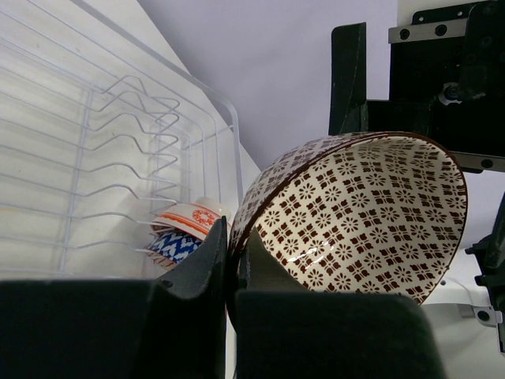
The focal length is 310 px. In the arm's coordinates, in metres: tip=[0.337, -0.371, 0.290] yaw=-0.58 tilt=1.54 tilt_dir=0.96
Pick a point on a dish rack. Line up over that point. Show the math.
Dish rack: pixel (114, 137)
Going straight down, the gripper lands at: (29, 318)
Error right in the image ≈ 0.007 m
Error up in the image ≈ 0.243 m
Image right, in the arm's axes = (cos(yaw), sin(yaw)) = (cos(-0.58), sin(-0.58)) = (0.836, -0.548)
Image up, in the arm's axes = (-sin(yaw), cos(yaw)) = (0.548, 0.836)
Move = error right × image right + error up × image up = 0.007 × (0.836, -0.548) + 0.243 × (0.548, 0.836) = (0.139, 0.199) m
Goal = tip + move = (0.337, -0.371) + (0.139, 0.199) = (0.476, -0.172) m
Distance to move = √(0.139² + 0.199²) = 0.243 m
Lined up before the move (within 0.02 m)? 0.243 ≥ 0.02, so no
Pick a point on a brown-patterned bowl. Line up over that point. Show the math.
Brown-patterned bowl: pixel (360, 212)
Going straight down, the gripper lands at: (29, 318)
Error right in the image ≈ 0.059 m
Error up in the image ≈ 0.022 m
Image right, in the arm's axes = (cos(yaw), sin(yaw)) = (cos(-0.58), sin(-0.58)) = (0.836, -0.548)
Image up, in the arm's axes = (-sin(yaw), cos(yaw)) = (0.548, 0.836)
Move = error right × image right + error up × image up = 0.059 × (0.836, -0.548) + 0.022 × (0.548, 0.836) = (0.061, -0.014) m
Goal = tip + move = (0.337, -0.371) + (0.061, -0.014) = (0.398, -0.385) m
Distance to move = √(0.061² + (-0.014)²) = 0.063 m
Lined up before the move (within 0.02 m)? 0.063 ≥ 0.02, so no
